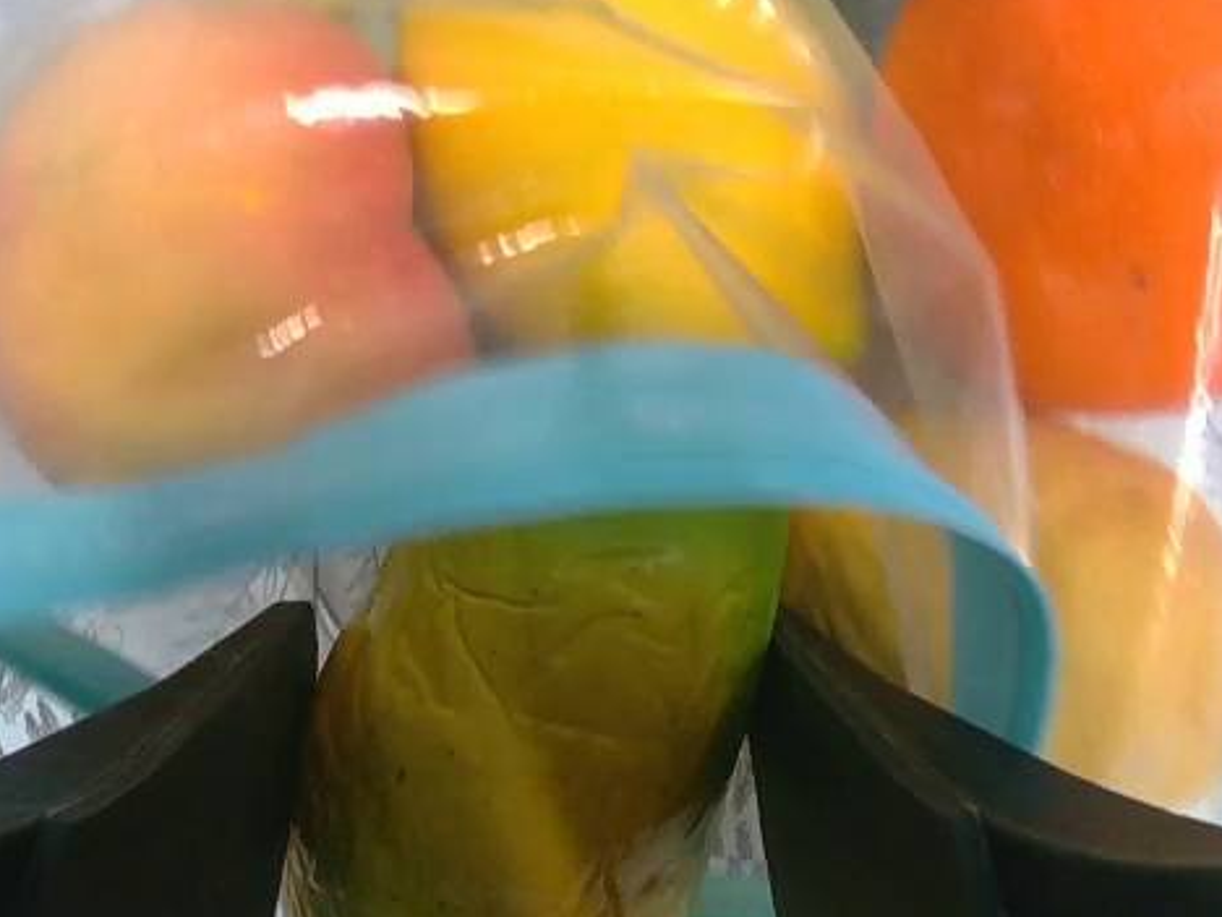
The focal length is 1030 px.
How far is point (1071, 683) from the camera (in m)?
0.163
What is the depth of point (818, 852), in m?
0.108
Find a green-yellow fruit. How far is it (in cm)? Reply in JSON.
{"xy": [528, 719], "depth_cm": 11.6}
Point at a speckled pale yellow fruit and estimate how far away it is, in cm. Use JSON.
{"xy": [599, 58], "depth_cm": 15.6}
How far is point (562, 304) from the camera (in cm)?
15.5
